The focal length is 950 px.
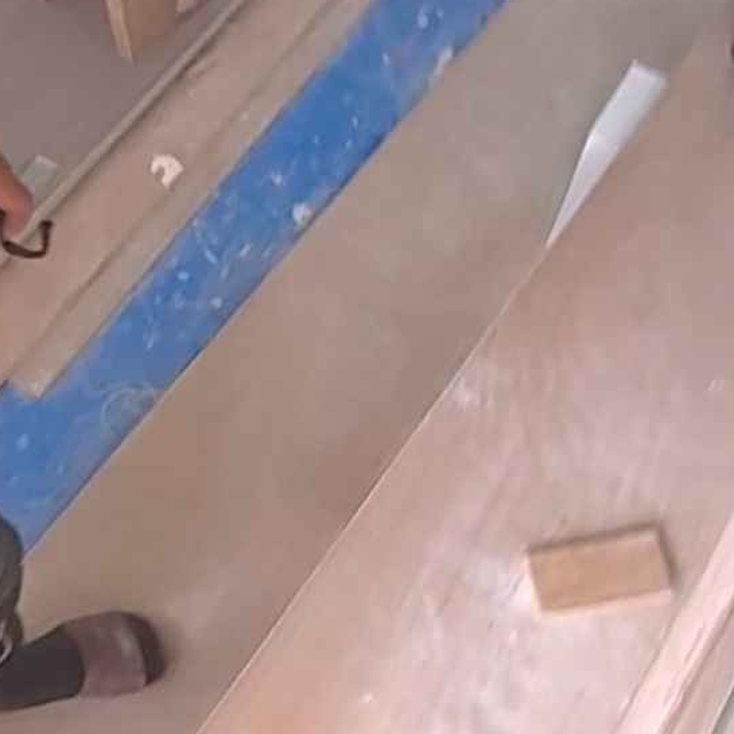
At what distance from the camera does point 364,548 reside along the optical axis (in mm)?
978

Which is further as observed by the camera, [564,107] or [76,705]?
[564,107]

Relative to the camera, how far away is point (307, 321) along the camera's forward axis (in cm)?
145.8

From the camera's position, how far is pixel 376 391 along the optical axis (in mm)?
1377

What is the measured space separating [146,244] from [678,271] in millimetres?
833

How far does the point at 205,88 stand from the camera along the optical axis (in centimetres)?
165.7

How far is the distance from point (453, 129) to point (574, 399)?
0.726 m

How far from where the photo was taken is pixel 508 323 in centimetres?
108.8

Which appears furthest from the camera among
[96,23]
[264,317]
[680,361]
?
[96,23]

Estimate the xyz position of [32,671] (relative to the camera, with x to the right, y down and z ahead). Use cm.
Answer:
(-40.7, 37.1, 114.3)

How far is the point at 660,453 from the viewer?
40.19 inches

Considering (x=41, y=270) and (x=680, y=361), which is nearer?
(x=680, y=361)

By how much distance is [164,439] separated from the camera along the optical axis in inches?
52.71

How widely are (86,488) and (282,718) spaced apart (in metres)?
0.538

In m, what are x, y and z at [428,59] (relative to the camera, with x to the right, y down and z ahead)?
(0.110, -0.548, 1.715)

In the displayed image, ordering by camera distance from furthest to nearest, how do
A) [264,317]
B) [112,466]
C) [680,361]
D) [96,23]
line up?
[96,23]
[264,317]
[112,466]
[680,361]

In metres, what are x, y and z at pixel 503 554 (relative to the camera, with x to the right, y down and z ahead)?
(0.140, 0.193, 0.968)

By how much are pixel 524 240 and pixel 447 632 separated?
0.732 metres

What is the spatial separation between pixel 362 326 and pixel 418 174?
0.308 meters

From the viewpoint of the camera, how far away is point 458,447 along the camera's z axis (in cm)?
103.0

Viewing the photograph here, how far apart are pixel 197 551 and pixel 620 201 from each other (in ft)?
2.338

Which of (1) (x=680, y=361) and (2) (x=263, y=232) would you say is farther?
(2) (x=263, y=232)

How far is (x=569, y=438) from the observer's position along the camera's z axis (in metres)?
1.031
